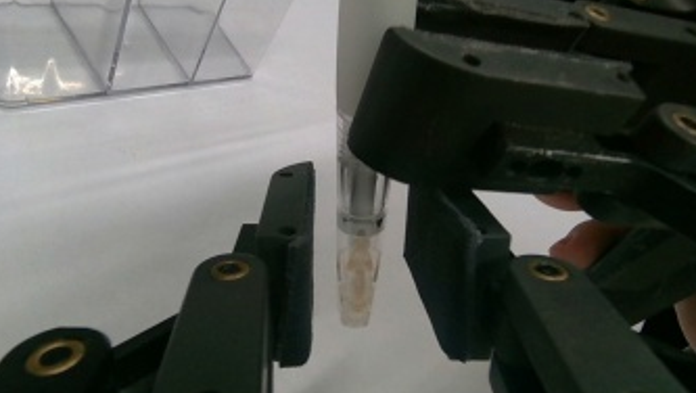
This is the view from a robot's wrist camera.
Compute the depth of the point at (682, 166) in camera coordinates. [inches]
approx. 2.9 in
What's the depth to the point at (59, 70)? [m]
approx. 0.166 m
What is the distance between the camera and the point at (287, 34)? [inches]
approx. 11.7 in
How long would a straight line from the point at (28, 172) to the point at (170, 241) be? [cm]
approx. 5.4 cm
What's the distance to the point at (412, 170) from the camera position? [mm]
approx. 77 mm
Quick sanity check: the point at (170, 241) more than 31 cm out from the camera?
no
